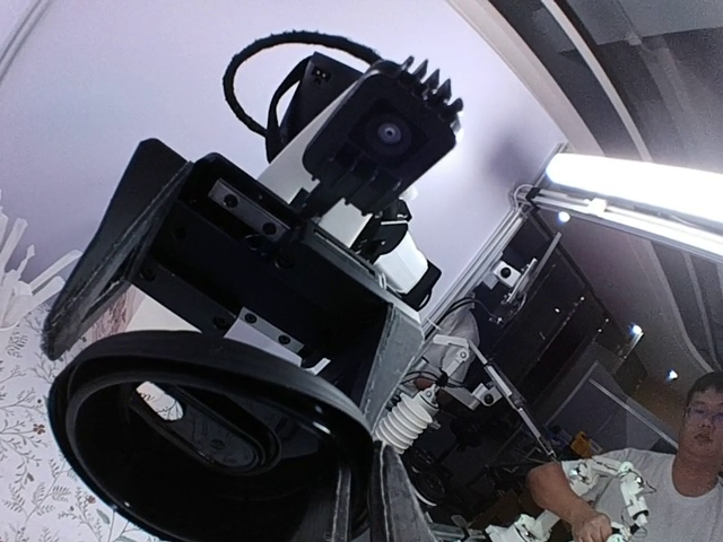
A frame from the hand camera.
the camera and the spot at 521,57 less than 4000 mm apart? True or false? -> true
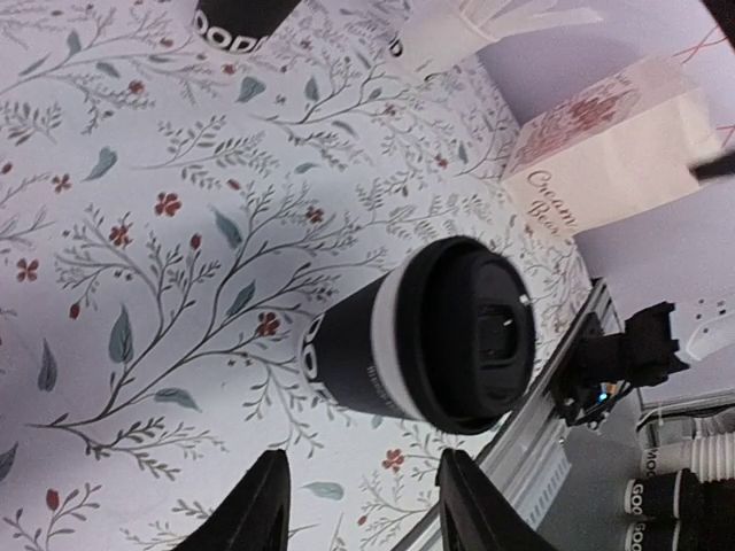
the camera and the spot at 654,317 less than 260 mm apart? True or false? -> false
